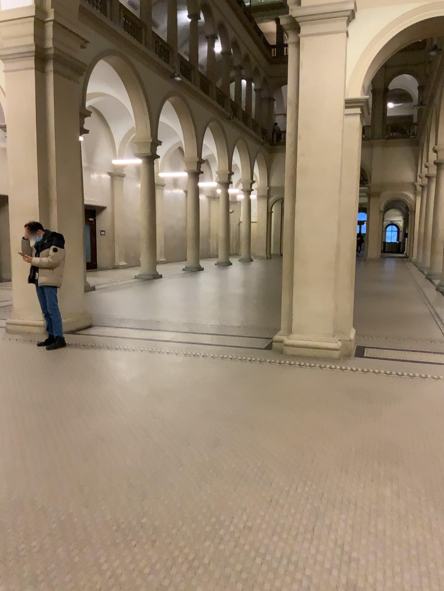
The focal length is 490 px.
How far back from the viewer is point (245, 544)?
2455 mm

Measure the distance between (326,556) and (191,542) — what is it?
2.17ft

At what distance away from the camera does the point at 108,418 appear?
13.4ft

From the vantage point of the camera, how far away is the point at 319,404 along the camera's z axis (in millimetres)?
4477

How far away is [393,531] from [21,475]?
224cm

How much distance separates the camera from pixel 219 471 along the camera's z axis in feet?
10.5

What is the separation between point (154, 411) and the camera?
427cm

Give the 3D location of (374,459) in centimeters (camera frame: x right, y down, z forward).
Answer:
(106, 118, 339)

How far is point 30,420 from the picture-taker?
13.2ft

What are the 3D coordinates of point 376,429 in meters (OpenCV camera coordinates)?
(1.24, 1.12, 3.91)

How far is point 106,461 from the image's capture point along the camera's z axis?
3.31 m

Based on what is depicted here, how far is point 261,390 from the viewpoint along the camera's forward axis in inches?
192

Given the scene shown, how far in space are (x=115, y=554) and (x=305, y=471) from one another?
4.46 ft

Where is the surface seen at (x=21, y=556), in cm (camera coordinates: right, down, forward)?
(-96, 128, 236)

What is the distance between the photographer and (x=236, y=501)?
285cm
